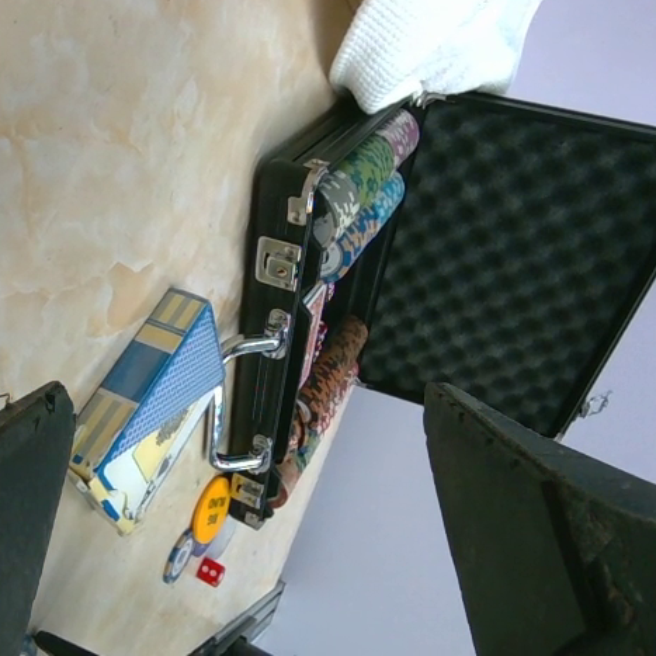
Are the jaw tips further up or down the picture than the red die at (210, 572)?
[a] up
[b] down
a
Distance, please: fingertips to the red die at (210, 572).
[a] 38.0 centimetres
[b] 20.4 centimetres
a
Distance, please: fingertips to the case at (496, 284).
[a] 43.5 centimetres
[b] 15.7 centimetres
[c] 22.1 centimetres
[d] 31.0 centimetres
a
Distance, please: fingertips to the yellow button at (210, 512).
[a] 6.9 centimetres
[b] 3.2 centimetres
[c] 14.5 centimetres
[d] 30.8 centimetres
d
